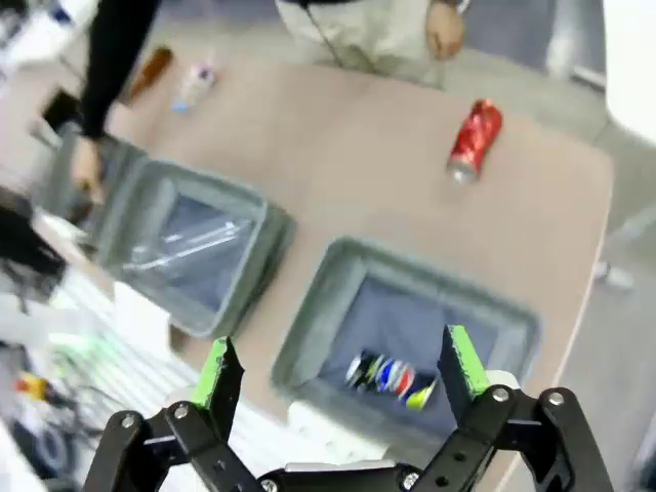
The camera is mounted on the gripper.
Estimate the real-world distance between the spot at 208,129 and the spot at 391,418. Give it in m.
0.628 m
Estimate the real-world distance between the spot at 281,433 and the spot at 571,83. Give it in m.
1.864 m
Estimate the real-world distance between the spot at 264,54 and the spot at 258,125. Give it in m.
1.523 m
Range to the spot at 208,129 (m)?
0.712 m
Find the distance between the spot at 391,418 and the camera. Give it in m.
0.466 m
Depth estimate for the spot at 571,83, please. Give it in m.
1.400 m
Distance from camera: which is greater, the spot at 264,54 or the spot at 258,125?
The spot at 264,54
